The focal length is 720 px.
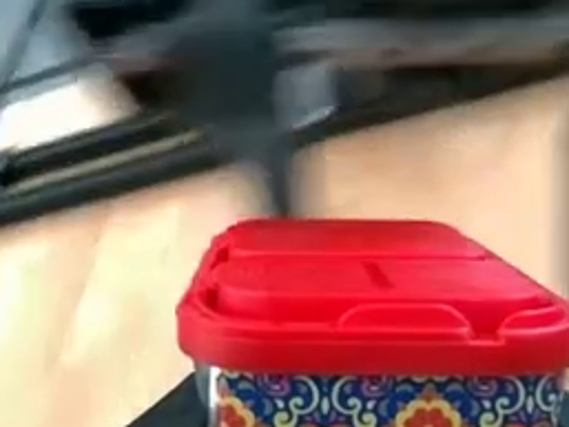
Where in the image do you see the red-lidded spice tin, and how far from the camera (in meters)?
(379, 421), 0.076 meters

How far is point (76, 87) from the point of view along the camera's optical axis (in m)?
0.73

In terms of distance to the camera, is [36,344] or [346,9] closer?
[346,9]

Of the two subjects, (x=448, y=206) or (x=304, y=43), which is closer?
(x=304, y=43)

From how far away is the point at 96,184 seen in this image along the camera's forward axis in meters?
0.59

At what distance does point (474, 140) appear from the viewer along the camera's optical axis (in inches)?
19.31

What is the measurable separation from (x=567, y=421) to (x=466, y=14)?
0.380 feet

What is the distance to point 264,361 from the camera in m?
0.07

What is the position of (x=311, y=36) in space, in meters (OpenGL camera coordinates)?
(0.006, 0.042, -0.173)

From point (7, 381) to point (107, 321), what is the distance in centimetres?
8.0

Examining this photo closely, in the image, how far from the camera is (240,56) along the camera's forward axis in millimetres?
159

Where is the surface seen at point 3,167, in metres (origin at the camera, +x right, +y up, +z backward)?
(-0.248, 0.040, -0.640)

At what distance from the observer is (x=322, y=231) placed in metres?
0.11

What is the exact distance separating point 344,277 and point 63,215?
0.55 metres

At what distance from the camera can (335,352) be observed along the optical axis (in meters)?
0.07

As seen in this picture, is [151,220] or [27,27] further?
[27,27]

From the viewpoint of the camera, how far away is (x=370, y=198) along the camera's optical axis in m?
0.49

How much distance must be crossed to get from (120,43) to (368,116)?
372 mm
